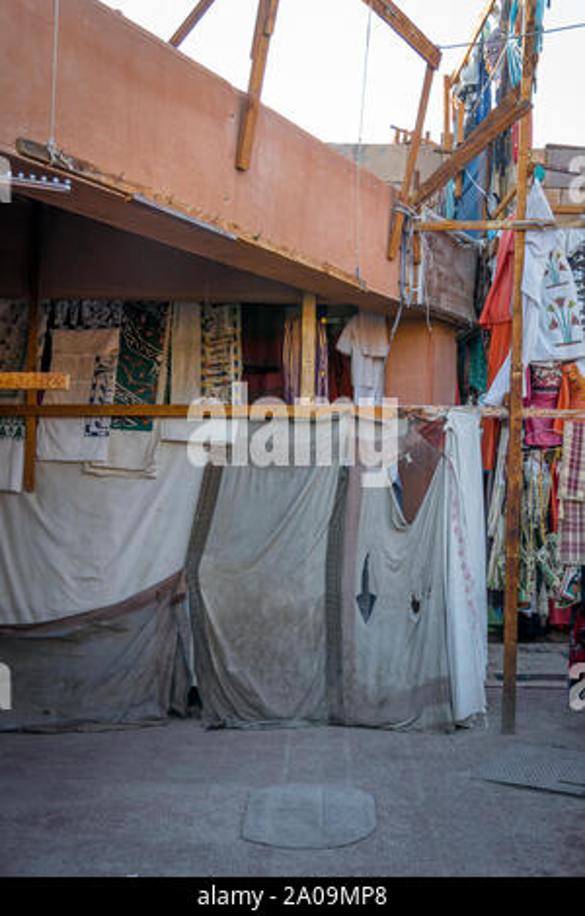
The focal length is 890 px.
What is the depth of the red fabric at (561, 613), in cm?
960.9
